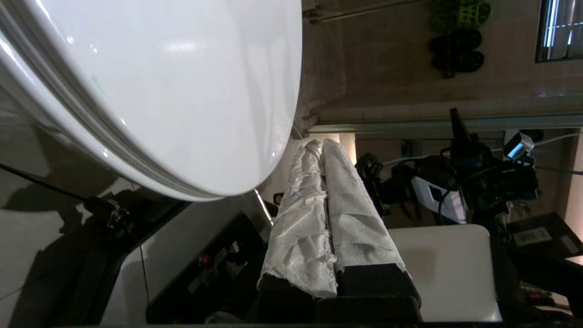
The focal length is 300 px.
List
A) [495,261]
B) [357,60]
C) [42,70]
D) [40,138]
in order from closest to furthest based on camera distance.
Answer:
[42,70], [495,261], [40,138], [357,60]

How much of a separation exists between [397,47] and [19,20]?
1494 mm

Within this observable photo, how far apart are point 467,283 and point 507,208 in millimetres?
332

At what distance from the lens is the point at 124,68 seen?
0.205m

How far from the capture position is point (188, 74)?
0.253 m

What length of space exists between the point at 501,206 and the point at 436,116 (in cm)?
62.8

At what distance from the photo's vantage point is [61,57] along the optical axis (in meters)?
0.174

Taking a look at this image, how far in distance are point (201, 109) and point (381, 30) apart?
4.604 feet

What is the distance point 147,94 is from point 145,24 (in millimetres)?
51

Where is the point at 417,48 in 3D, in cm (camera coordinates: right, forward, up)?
(58.0, 137.3, 56.1)

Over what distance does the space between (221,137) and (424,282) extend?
0.253 metres

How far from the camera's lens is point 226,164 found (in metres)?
0.300

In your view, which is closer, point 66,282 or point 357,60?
point 66,282

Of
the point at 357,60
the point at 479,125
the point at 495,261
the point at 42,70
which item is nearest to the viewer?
the point at 42,70

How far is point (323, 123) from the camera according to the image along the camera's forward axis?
1310mm

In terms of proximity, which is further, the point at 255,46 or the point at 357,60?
the point at 357,60

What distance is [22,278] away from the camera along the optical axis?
1.667 feet

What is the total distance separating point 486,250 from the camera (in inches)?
11.78

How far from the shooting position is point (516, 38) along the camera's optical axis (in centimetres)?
119.5

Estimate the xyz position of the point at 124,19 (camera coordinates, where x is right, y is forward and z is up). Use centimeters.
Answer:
(-11.7, 20.4, 10.4)

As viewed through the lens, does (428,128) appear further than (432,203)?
Yes

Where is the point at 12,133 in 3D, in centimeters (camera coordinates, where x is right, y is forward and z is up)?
(-46.5, 48.7, 5.9)

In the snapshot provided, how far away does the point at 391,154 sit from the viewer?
3.998ft
